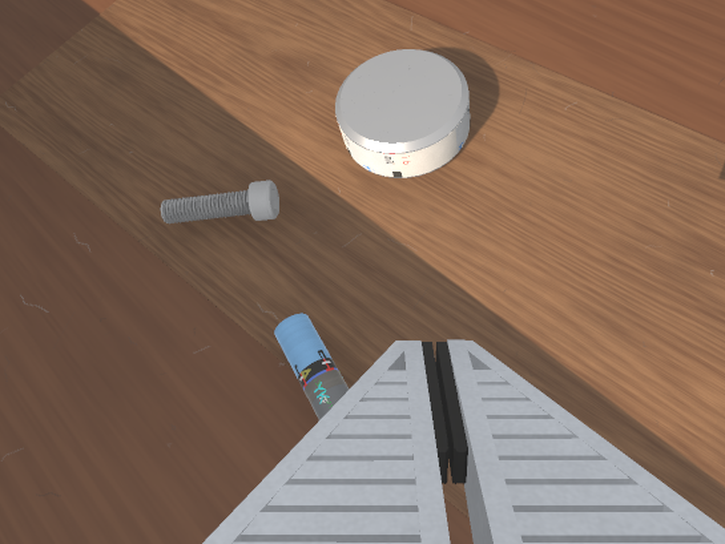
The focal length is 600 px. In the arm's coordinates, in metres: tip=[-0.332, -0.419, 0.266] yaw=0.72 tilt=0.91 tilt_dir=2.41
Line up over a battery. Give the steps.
Battery: at (311, 363)
Where the gripper would land, going straight down: (469, 492)
Offset right in the image ≈ -0.076 m
Offset up in the image ≈ 0.061 m
Image right, in the arm's axes = (cos(yaw), sin(yaw)) = (cos(0.72), sin(0.72)) = (0.752, 0.659)
Image up, in the arm's axes = (-sin(yaw), cos(yaw)) = (-0.659, 0.752)
Move = offset right × image right + offset up × image up = -0.076 × (0.752, 0.659) + 0.061 × (-0.659, 0.752) = (-0.097, -0.004) m
Goal = tip + move = (-0.332, -0.419) + (-0.097, -0.004) = (-0.429, -0.423) m
Distance to move = √((-0.097)² + (-0.004)²) = 0.097 m
Already lined up (within 0.02 m)? 0.097 ≥ 0.02, so no
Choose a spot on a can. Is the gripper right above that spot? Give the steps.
Can: at (403, 113)
Where the gripper would land, going straight down: (469, 492)
Offset right in the image ≈ -0.022 m
Offset up in the image ≈ 0.210 m
Image right, in the arm's axes = (cos(yaw), sin(yaw)) = (cos(0.72), sin(0.72)) = (0.752, 0.659)
Image up, in the arm's axes = (-sin(yaw), cos(yaw)) = (-0.659, 0.752)
Move = offset right × image right + offset up × image up = -0.022 × (0.752, 0.659) + 0.210 × (-0.659, 0.752) = (-0.155, 0.143) m
Goal = tip + move = (-0.332, -0.419) + (-0.155, 0.143) = (-0.487, -0.276) m
Distance to move = √((-0.155)² + 0.143²) = 0.211 m
Lined up (within 0.02 m)? 0.211 ≥ 0.02, so no
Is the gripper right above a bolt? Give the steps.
Bolt: at (225, 205)
Where the gripper would land, going straight down: (469, 492)
Offset right in the image ≈ -0.138 m
Offset up in the image ≈ 0.167 m
Image right, in the arm's axes = (cos(yaw), sin(yaw)) = (cos(0.72), sin(0.72)) = (0.752, 0.659)
Image up, in the arm's axes = (-sin(yaw), cos(yaw)) = (-0.659, 0.752)
Move = offset right × image right + offset up × image up = -0.138 × (0.752, 0.659) + 0.167 × (-0.659, 0.752) = (-0.214, 0.035) m
Goal = tip + move = (-0.332, -0.419) + (-0.214, 0.035) = (-0.546, -0.384) m
Distance to move = √((-0.214)² + 0.035²) = 0.217 m
Lined up (within 0.02 m)? 0.217 ≥ 0.02, so no
